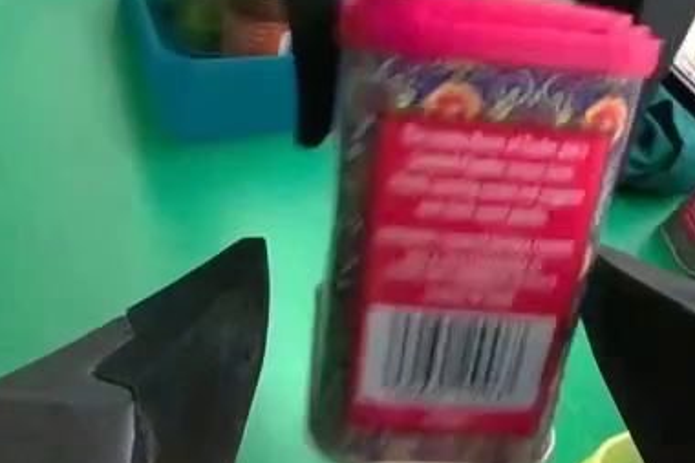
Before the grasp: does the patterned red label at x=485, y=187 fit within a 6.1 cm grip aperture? Yep.
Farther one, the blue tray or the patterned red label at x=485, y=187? The blue tray.
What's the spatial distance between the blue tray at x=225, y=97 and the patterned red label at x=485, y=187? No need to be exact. ~27 cm.
